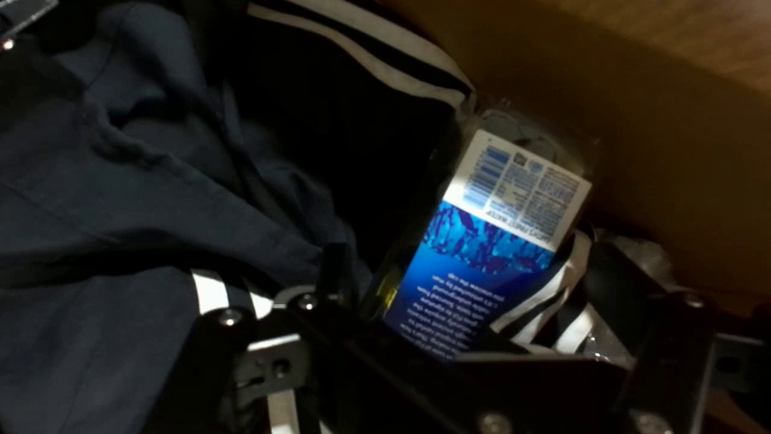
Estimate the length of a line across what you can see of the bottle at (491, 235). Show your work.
Actual size ≈ 5.0 cm
Opposite edges: (438, 203), (546, 268)
Size in the image = √((546 − 438)² + (268 − 203)²) = 126 px
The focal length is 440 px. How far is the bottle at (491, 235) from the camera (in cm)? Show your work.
Distance from the camera = focal length × actual size ÷ size in the image = 440 × 5.0 ÷ 126 = 17.5 cm
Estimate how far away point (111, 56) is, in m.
0.162
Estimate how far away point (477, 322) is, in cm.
17.3
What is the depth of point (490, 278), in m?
0.171
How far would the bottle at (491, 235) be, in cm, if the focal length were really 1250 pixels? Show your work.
Distance from the camera = focal length × actual size ÷ size in the image = 1250 × 5.0 ÷ 126 = 49.6 cm
